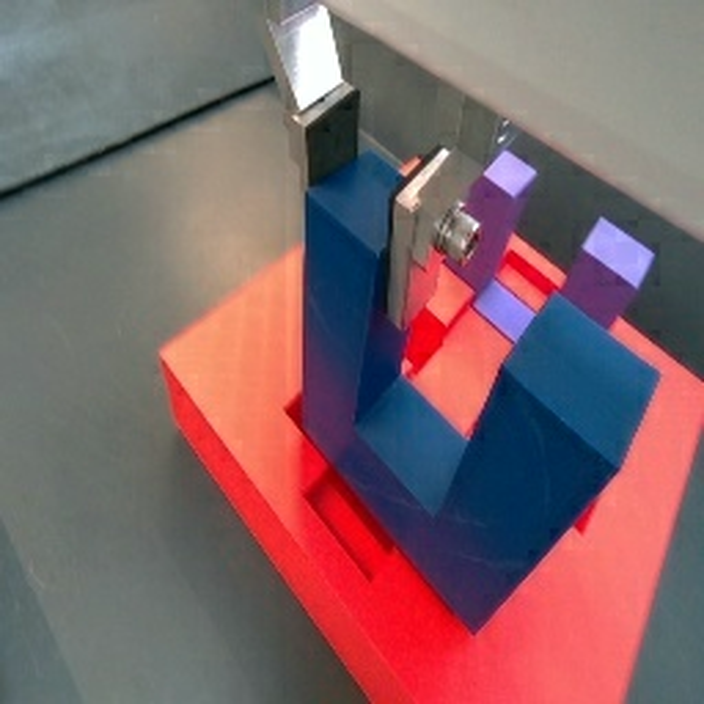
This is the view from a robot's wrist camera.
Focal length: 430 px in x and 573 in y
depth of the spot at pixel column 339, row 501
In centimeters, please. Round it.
21 centimeters
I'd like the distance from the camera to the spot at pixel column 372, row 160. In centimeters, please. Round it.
14 centimeters
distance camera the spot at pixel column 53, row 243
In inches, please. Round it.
13 inches
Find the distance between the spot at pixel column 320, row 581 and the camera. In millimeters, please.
182 millimeters
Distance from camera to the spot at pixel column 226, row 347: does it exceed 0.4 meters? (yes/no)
no
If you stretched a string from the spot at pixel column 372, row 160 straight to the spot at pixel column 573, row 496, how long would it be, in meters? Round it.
0.10 meters
